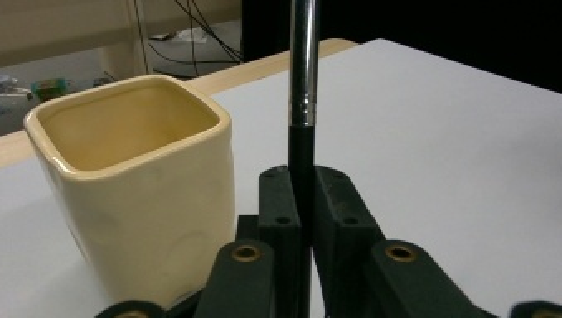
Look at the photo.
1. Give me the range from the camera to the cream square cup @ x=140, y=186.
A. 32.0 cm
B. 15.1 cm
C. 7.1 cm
B. 15.1 cm
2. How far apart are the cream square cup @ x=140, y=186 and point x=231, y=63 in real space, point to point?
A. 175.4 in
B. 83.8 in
B. 83.8 in
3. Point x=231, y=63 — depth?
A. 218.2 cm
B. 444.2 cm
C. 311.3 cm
A. 218.2 cm
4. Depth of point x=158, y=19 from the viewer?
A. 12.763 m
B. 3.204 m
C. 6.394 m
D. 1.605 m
D. 1.605 m
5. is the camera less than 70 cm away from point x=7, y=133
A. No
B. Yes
A. No
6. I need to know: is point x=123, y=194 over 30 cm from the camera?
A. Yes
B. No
B. No
